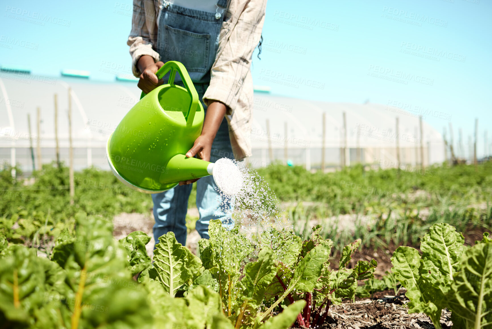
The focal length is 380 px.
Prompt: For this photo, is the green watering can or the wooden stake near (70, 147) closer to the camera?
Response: The nearer one is the green watering can.

